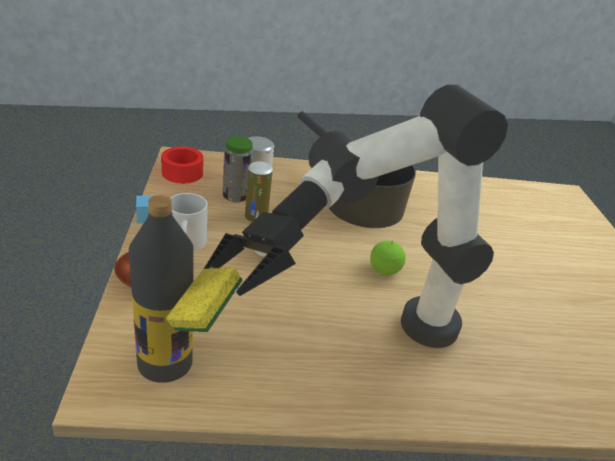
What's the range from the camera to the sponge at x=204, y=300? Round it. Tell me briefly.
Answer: Roughly 74 cm.
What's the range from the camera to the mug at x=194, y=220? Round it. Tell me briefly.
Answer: Roughly 111 cm.
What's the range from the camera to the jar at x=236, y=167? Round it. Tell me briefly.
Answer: Roughly 126 cm.
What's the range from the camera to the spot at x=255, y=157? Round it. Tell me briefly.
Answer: Roughly 133 cm.
